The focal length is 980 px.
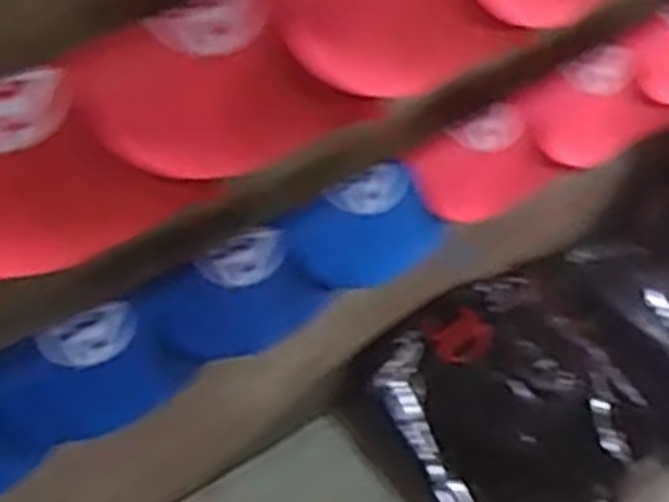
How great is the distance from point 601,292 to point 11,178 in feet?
3.814

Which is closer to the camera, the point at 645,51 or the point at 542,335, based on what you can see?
the point at 645,51

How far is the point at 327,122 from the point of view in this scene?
79.6 cm

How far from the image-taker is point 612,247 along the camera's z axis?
5.692 ft

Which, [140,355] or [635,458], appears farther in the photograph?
[635,458]

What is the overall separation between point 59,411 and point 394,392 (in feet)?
2.313

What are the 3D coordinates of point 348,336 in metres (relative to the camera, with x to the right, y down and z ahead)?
(0.022, 0.132, 1.517)

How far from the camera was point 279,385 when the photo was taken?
4.967ft

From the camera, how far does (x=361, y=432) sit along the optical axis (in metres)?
1.625

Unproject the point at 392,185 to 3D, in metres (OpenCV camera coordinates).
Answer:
(0.061, -0.069, 1.030)

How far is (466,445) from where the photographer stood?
1505mm

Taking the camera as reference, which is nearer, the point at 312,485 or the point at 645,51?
the point at 645,51

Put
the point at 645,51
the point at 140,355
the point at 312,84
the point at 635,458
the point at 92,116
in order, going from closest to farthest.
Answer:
the point at 92,116, the point at 312,84, the point at 140,355, the point at 645,51, the point at 635,458

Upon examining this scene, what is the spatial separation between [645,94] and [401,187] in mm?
360

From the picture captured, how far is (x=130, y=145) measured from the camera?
715 millimetres

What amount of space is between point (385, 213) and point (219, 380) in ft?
1.695

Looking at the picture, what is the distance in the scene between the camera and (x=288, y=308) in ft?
3.400

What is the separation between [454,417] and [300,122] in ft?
2.820

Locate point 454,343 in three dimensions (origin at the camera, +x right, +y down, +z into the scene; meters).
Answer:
(0.194, 0.149, 1.572)

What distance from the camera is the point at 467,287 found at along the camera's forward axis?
63.24 inches

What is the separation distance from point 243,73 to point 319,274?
35.5 centimetres

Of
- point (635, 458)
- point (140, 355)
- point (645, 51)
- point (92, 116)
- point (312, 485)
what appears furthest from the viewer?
point (312, 485)

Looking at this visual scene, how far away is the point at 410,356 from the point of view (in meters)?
1.571
